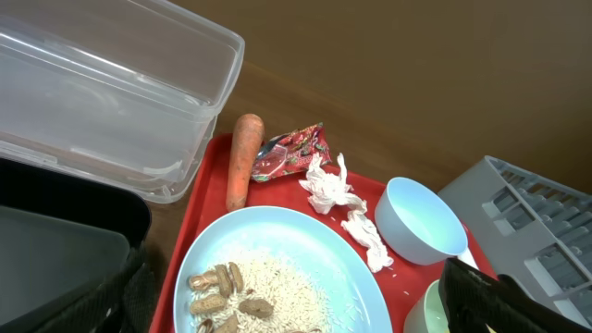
1. Is it more than 6 inches from the camera to point (111, 38)? (yes/no)
Yes.
2. Please report the distance between the lens and point (124, 229). In inches, please. Roughly is fine.
9 inches.
3. What depth would a depth sensor at the camera report for point (182, 165)? In inches, please. Roughly is fine.
12 inches.
4. nearer the camera? point (45, 281) or point (103, 286)
Point (103, 286).
5. depth from camera for point (257, 189)
In inches, please. Roughly is fine.
13 inches.
6. Tell me how far it is between point (45, 281) and point (111, 38). In inches, please. Roughly is fine.
11 inches.
